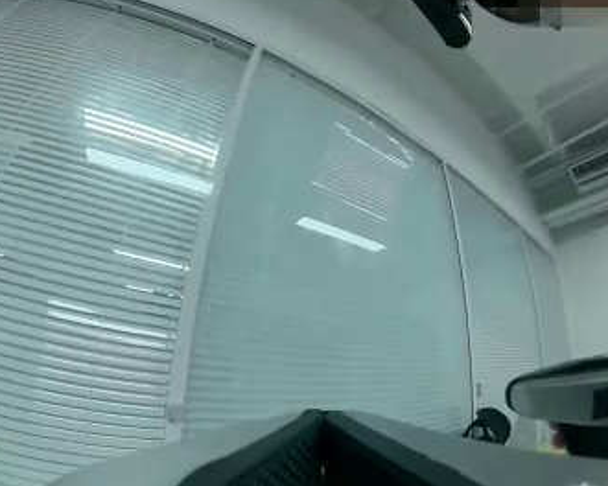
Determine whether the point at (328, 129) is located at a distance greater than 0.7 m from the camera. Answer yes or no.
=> Yes
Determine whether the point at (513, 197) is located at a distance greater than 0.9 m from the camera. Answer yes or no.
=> Yes
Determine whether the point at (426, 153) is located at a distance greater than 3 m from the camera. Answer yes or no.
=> No
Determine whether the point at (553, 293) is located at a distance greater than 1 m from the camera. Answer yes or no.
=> Yes
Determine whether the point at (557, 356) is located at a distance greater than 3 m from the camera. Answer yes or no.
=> No
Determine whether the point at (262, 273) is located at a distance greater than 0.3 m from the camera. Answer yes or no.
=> Yes
